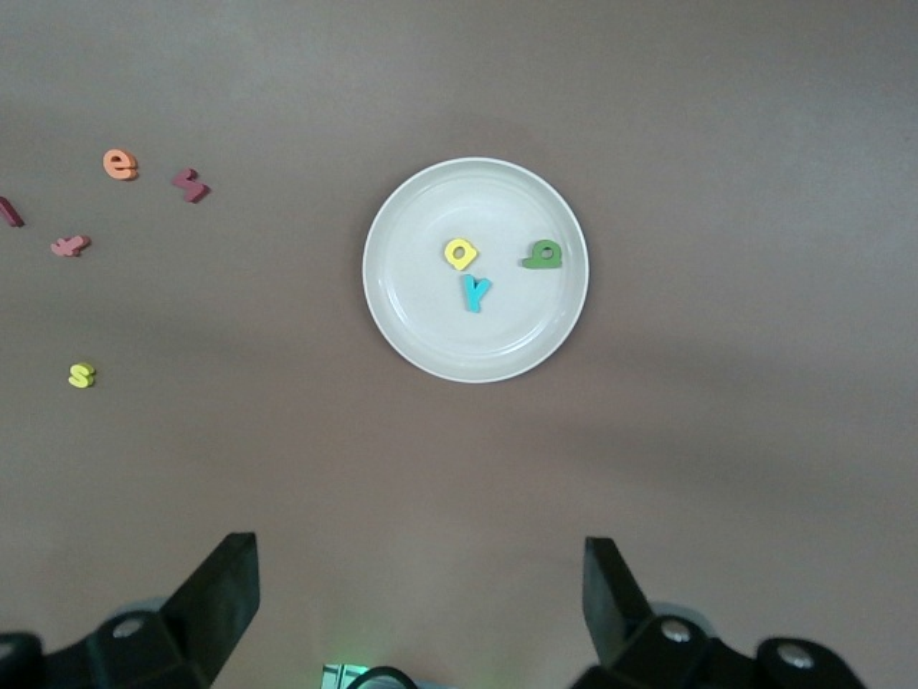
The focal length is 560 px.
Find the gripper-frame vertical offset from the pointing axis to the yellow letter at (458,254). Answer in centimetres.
up: 10.3
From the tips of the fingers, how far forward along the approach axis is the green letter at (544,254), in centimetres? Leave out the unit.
34.6
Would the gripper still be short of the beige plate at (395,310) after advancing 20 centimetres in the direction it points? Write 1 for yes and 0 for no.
1
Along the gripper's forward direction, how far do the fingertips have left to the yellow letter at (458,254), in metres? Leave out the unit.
0.353
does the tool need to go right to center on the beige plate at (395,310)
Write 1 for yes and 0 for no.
0
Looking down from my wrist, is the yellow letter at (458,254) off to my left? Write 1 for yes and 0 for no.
0
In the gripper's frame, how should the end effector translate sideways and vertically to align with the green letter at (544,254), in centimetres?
right: 8.7; up: 10.2
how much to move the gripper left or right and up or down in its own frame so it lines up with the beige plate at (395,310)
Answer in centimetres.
left: 4.8; up: 5.2
